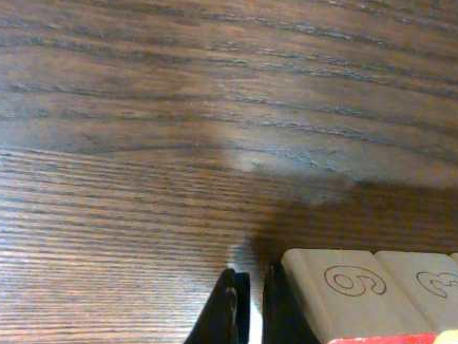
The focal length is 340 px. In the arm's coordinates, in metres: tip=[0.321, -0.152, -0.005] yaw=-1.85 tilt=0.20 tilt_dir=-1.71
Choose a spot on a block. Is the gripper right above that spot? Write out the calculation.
Block: pixel (363, 317)
Where the gripper would land: (236, 274)
Gap right in the image ≈ 0.026 m
Gap up in the image ≈ 0.003 m
Image right, in the arm's axes = (cos(yaw), sin(yaw)) = (cos(-1.85), sin(-1.85)) = (-0.276, -0.961)
Image up, in the arm's axes = (-sin(yaw), cos(yaw)) = (0.961, -0.276)
Move = gap right × image right + gap up × image up = 0.026 × (-0.276, -0.961) + 0.003 × (0.961, -0.276) = (-0.004, -0.026) m
Goal = tip + move = (0.321, -0.152) + (-0.004, -0.026) = (0.317, -0.178) m
Distance to move = √((-0.004)² + (-0.026)²) = 0.026 m
Lined up (within 0.02 m)? 0.026 ≥ 0.02, so no
